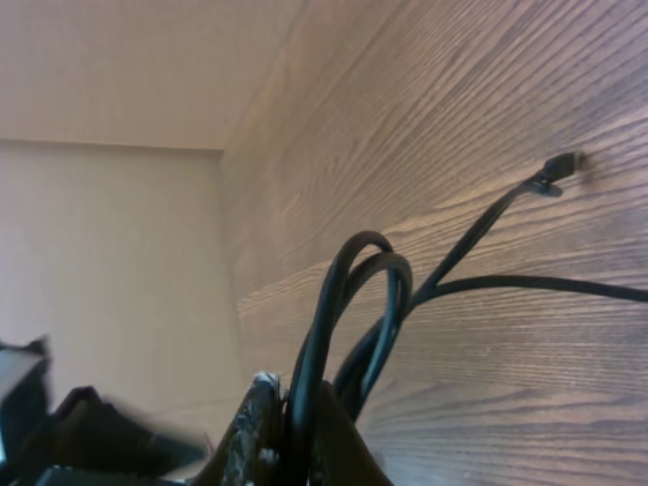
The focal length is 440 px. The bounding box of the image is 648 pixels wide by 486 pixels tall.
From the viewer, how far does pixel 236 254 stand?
1.041 metres

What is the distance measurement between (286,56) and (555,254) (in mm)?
547

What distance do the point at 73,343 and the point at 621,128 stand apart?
1009 millimetres

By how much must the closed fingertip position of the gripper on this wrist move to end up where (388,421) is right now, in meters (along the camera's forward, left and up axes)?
(0.416, -0.078, -0.173)

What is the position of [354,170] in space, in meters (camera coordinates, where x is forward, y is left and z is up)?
(0.540, -0.037, 0.089)

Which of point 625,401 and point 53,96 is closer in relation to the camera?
point 625,401

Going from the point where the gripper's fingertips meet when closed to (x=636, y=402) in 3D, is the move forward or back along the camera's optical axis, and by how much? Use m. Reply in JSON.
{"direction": "forward", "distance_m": 0.174}

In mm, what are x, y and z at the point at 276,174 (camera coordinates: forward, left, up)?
(778, 86, 121)

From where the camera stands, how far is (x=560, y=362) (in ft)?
1.020

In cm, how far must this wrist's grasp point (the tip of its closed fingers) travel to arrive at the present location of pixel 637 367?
26.0

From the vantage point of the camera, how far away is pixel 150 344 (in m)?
0.981

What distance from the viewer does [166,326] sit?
100.6 centimetres

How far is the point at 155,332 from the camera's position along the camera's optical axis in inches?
39.08

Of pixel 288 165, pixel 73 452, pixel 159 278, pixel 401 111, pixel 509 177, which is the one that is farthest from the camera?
pixel 159 278

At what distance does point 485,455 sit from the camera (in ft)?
1.246

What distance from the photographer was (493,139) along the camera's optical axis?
1.150 feet

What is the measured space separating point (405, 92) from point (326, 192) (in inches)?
7.97

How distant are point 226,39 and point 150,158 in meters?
0.479

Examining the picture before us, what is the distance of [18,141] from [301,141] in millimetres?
718

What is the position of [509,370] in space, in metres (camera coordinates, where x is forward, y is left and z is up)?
(0.352, -0.147, -0.101)

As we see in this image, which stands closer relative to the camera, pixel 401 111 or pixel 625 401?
pixel 625 401

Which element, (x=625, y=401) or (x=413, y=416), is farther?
(x=413, y=416)

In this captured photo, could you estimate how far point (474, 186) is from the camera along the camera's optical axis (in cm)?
37.1

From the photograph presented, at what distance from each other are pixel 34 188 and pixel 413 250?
35.55 inches

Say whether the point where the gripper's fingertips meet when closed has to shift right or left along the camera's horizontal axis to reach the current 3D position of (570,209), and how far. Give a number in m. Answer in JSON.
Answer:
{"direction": "right", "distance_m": 0.169}

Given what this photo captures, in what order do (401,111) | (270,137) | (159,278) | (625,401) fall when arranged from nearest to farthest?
(625,401), (401,111), (270,137), (159,278)

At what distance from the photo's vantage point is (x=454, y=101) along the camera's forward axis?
0.385m
